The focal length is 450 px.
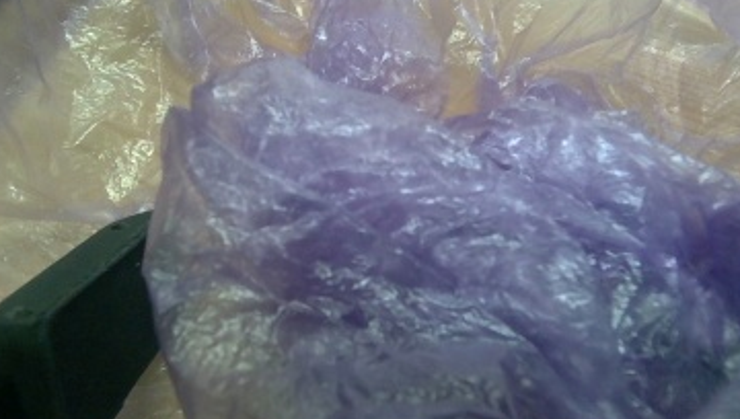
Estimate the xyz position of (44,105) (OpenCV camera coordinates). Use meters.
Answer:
(-0.081, -0.026, 0.108)

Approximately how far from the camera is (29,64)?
11.4 centimetres

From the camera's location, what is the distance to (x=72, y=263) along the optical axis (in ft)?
0.220

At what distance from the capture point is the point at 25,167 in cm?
9.8

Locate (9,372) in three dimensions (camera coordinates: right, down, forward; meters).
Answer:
(-0.046, 0.021, 0.056)

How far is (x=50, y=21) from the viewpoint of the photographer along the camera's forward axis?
0.124 metres

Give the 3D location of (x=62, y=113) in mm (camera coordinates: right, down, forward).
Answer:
(-76, -24, 108)

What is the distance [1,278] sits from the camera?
0.290ft

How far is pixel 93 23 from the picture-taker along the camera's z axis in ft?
0.415

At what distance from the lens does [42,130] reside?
0.342 feet

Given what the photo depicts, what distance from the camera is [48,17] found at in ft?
0.408

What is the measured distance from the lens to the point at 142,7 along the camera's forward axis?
13.0 cm
